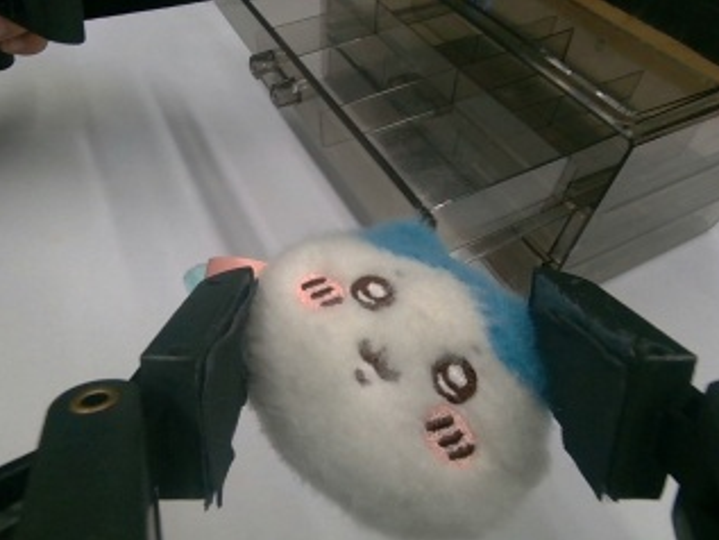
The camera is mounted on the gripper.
1. How much distance separates the camera from the small white plush toy near (395, 377)? Report lengths in millimeters.
approximately 82 mm
2. How much distance separates the camera from the surface at (461, 436)? Report lengths in millimeters.
approximately 81 mm
3. How much distance separates the camera from the surface at (540, 416)? Report lengths in millimeters.
approximately 86 mm
4. How much distance separates the camera from the surface at (608, 316)? Report lengths in millimeters.
approximately 76 mm
5. How much distance separates the camera from the surface at (622, 262)? Report lengths in millimeters.
approximately 245 mm
6. How much distance separates the camera from the surface at (275, 44)? Report lengths in millimeters.
approximately 209 mm
